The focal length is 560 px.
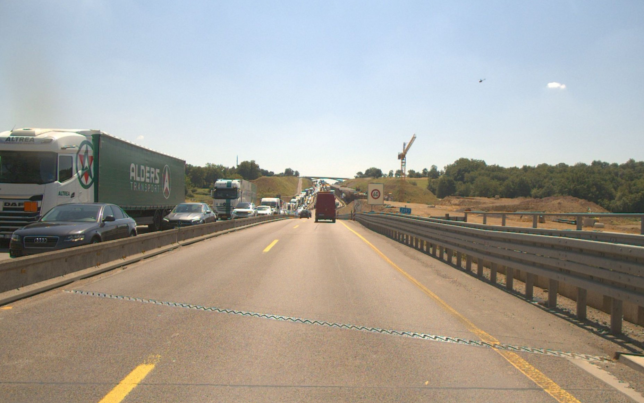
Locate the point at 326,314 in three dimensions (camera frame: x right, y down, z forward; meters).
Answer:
(0.06, 1.49, 7.76)

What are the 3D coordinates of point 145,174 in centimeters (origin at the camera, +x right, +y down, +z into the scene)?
(-831, -123, 2648)

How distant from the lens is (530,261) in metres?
9.85

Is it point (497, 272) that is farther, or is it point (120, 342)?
point (497, 272)

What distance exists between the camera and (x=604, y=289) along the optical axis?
7.07 metres

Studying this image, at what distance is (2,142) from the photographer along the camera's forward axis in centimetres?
1830

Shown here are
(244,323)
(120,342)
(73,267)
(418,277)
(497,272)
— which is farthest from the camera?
(497,272)

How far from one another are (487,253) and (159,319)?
7.68 meters

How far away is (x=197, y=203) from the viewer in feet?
89.3

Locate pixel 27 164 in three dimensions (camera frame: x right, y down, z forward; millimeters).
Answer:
(-10124, -1228, 19382)

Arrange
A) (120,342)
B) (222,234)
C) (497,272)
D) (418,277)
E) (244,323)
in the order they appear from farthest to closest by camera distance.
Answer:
(222,234)
(497,272)
(418,277)
(244,323)
(120,342)

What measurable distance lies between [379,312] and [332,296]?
1513mm

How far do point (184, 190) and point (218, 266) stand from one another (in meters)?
21.8

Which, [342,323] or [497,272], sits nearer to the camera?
[342,323]

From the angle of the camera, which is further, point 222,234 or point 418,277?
point 222,234

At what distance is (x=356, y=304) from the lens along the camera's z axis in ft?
28.2

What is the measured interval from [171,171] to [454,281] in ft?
74.9

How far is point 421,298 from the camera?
934 cm

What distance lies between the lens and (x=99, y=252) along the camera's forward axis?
38.2ft

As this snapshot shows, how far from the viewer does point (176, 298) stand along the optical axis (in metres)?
8.90

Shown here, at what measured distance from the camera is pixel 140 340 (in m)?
6.17

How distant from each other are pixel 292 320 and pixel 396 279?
4616 mm

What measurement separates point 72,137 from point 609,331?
17421 mm
